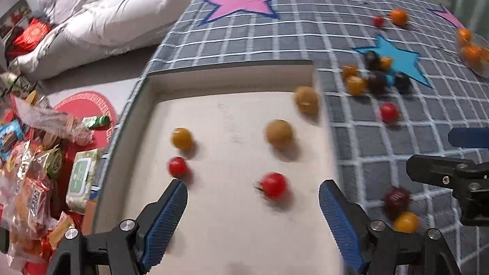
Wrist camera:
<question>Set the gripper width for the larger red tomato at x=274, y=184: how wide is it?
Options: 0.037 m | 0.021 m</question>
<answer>0.021 m</answer>
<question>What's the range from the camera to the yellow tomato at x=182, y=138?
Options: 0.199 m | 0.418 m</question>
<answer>0.199 m</answer>
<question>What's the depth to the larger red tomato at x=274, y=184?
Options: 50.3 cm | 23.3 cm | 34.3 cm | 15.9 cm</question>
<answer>15.9 cm</answer>
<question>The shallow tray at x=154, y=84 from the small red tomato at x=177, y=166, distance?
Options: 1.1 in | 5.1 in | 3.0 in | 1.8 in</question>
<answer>5.1 in</answer>
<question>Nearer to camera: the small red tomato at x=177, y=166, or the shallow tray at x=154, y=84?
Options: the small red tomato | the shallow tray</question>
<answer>the small red tomato</answer>
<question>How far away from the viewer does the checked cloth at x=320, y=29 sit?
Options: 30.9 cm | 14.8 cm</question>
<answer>30.9 cm</answer>
